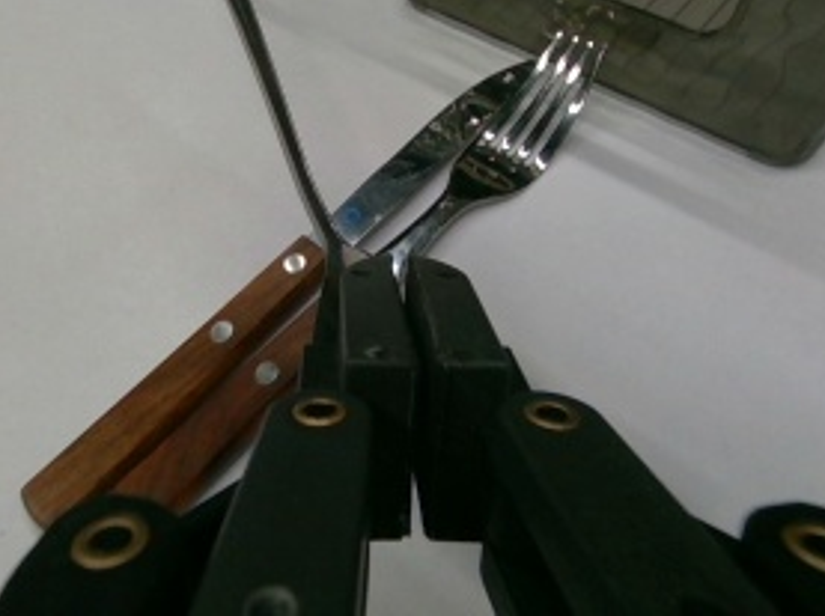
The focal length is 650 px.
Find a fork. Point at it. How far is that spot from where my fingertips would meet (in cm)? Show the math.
Where the fingertips would meet: pixel (384, 296), depth ≈ 11.2 cm
Fork: pixel (507, 159), depth ≈ 19.8 cm
Forward = object depth − fingertip depth = 19.8 − 11.2 = 8.6 cm
Right of the fingertips ≈ 4.5 cm
Down from the fingertips ≈ -3.7 cm
Straight-line distance = √(forward² + right² + down²) = √(8.6² + 4.5² + (-3.7)²) = 10.4 cm
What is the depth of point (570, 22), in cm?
20.4
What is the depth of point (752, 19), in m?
0.165
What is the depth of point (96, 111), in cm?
23.9
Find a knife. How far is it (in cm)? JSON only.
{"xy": [135, 427], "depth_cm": 15.6}
